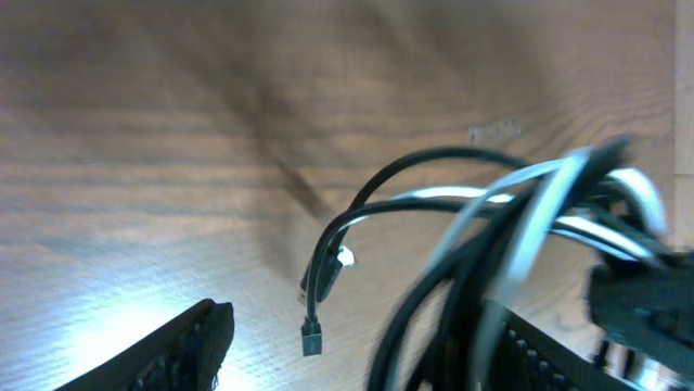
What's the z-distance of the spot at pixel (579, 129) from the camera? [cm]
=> 43.8 cm
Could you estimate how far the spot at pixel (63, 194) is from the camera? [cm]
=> 17.1 cm
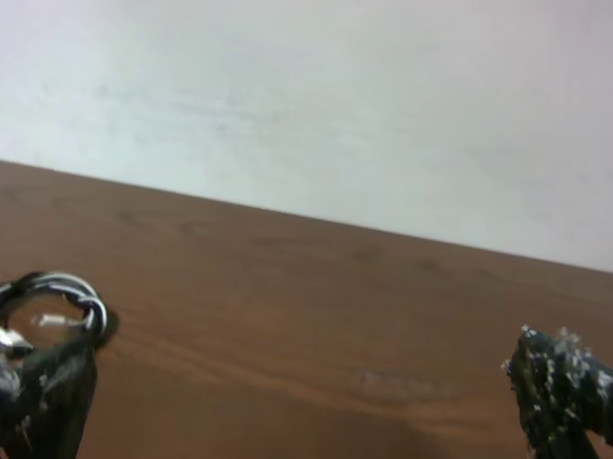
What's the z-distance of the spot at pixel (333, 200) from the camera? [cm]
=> 63.4 cm
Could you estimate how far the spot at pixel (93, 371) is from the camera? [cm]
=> 9.5 cm
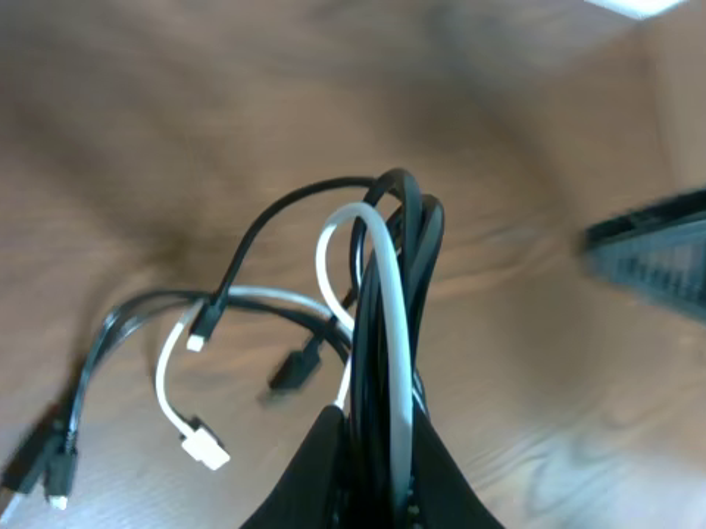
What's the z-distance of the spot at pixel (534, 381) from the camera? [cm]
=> 47.6 cm
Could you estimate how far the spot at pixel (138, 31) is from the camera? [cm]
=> 29.0 cm
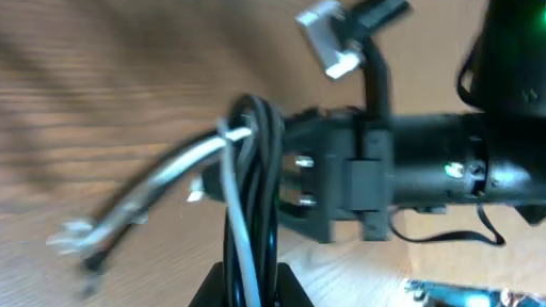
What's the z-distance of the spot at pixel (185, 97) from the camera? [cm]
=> 38.1 cm
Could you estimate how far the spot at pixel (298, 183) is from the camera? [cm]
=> 18.9 cm
